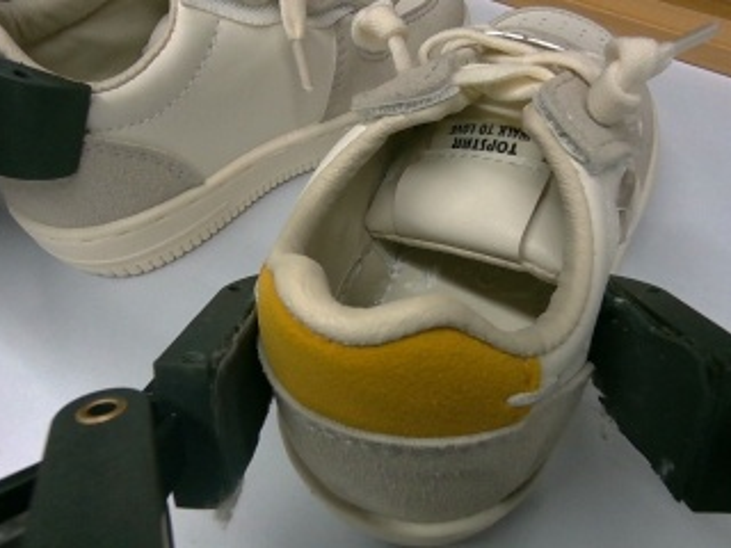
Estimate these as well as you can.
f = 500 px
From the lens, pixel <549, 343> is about 0.066 metres away.
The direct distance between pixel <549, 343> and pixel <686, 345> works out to 0.018 metres.
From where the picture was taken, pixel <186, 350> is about 0.069 metres away.
